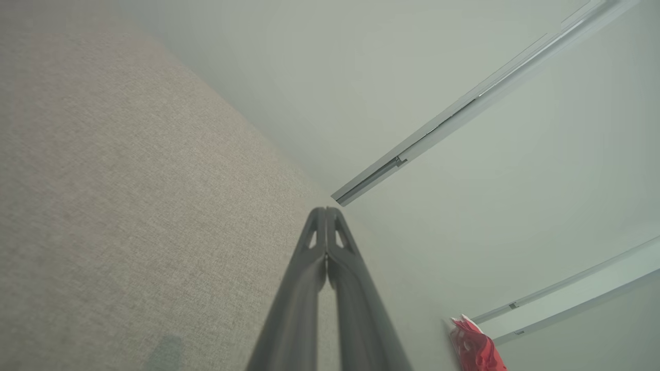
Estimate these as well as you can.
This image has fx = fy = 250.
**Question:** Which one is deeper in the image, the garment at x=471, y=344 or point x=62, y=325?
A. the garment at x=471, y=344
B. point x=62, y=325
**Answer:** A.

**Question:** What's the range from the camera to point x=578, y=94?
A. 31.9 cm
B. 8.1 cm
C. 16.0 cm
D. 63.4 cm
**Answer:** D.

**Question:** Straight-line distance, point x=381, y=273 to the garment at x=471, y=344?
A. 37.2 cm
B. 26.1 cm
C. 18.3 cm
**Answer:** B.

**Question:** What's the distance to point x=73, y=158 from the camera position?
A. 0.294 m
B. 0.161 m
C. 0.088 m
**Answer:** B.

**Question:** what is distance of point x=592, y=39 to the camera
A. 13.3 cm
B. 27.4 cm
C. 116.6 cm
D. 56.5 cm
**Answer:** D.

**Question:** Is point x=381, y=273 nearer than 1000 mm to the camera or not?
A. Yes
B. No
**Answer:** A.

